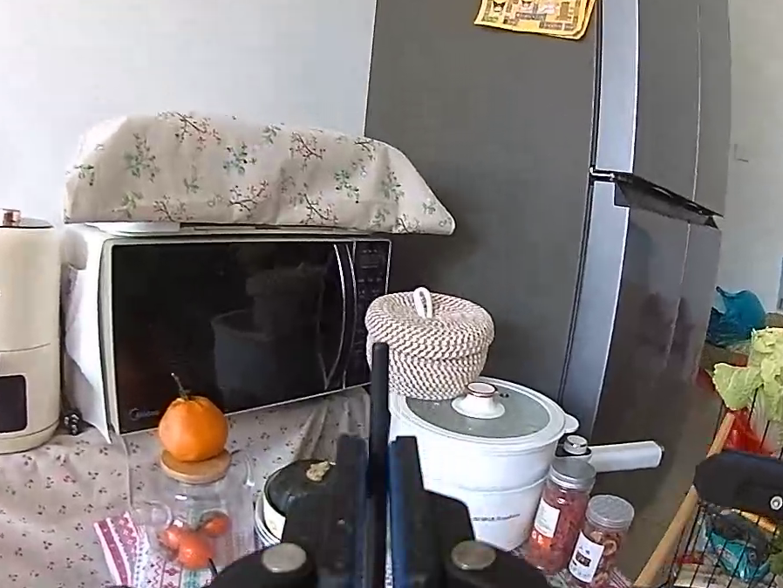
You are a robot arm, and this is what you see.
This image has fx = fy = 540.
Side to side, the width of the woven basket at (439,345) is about 15.5 cm.
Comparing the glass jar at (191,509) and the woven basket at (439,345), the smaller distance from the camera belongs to the glass jar.
